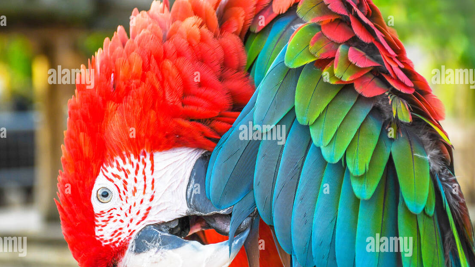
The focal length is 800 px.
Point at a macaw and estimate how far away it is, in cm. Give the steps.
Location: (270, 159)
Edges: (79, 85), (471, 233)
Size in pixels = √((471 - 79)² + (233 - 85)²) = 419 px
Actual size ≈ 24.0 cm
Distance = focal length · actual size / size in pixels = 800 · 24.0 / 419 = 45.8 cm
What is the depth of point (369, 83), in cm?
45.3
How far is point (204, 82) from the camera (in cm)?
44.5
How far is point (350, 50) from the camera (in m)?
0.451
